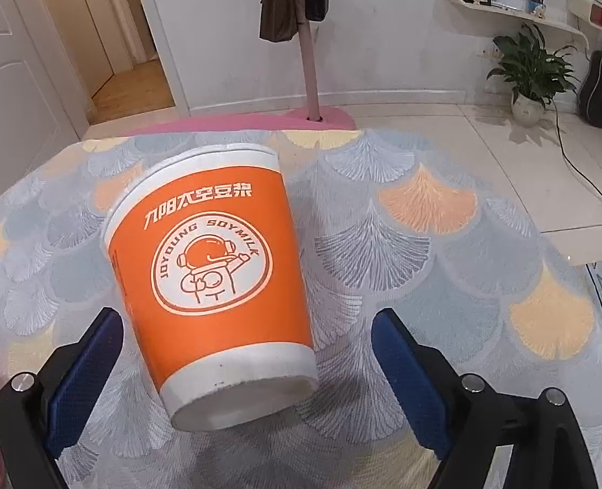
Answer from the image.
1. Find the real distance, not the image one, between point (139, 235) and point (177, 110). Use centimetres. Leave out the unit.
175.1
2. How far apart are point (373, 25) and the orange paper cup located at (209, 275) in real space, point to point, in centimetres? Leave out the unit.
159.0
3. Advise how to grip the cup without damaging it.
Squeeze gently around its sides
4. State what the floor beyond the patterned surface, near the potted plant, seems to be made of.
Glossy, pale tiles
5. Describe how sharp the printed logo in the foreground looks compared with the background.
The logo is fairly clear and readable, while the background looks a little softer.
